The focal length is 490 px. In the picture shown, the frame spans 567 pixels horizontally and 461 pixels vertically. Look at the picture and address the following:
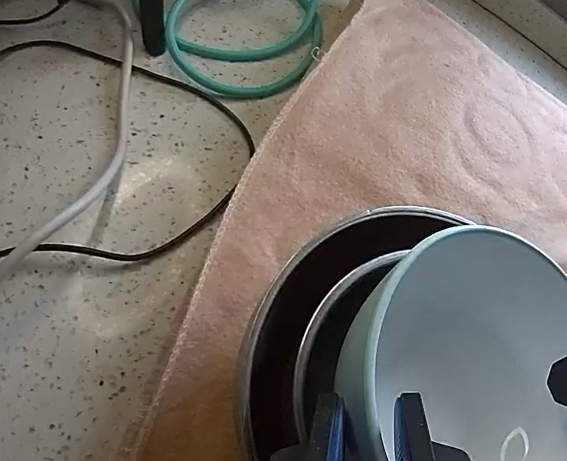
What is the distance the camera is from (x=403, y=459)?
88 mm

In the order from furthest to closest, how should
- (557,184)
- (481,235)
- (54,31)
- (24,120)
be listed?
(557,184), (54,31), (24,120), (481,235)

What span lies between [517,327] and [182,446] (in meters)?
0.144

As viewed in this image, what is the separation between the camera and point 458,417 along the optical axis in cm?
16.0

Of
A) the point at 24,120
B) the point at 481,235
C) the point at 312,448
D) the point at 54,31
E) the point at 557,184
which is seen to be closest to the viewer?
the point at 312,448

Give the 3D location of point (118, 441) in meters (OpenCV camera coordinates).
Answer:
(-0.082, 0.096, 0.207)

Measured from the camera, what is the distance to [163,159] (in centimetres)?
27.8

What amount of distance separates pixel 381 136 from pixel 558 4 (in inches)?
14.02

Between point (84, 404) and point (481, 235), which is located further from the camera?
point (84, 404)

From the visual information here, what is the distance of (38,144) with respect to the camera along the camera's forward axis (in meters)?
0.258

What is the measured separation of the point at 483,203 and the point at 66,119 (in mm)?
266

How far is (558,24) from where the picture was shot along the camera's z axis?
17.83 inches

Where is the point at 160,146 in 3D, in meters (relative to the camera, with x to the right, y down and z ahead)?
(-0.074, -0.050, 0.281)

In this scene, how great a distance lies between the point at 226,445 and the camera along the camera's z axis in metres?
0.193

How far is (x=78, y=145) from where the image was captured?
0.868 feet

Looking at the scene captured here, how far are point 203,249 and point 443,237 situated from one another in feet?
0.502

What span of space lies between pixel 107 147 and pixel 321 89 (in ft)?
0.423

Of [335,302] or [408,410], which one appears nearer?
[408,410]

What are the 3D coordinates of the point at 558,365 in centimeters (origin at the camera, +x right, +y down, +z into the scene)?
(9.5, 4.7, 14.6)

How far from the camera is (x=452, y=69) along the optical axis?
34.6 centimetres

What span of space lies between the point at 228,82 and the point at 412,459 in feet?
0.921

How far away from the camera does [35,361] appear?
211 millimetres

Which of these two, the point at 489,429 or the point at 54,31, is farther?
the point at 54,31
